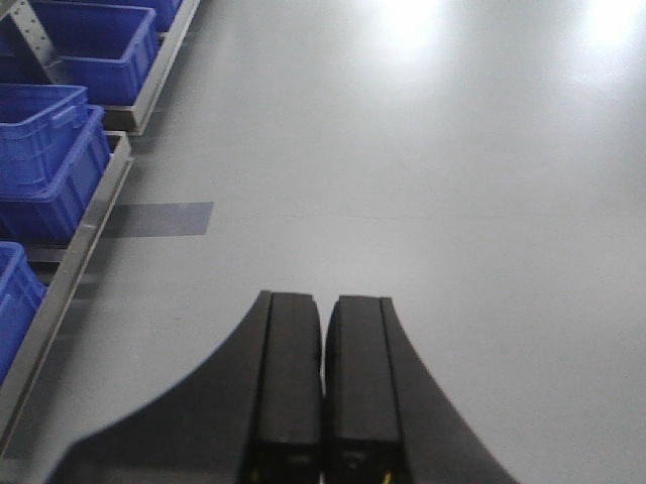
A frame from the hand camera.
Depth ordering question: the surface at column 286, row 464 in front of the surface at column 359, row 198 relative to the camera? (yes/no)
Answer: yes
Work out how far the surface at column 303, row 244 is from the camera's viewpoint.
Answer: Looks like 1.45m.
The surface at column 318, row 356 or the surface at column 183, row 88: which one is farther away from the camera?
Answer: Looks like the surface at column 183, row 88.
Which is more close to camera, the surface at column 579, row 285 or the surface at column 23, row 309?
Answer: The surface at column 23, row 309 is the nearer one.
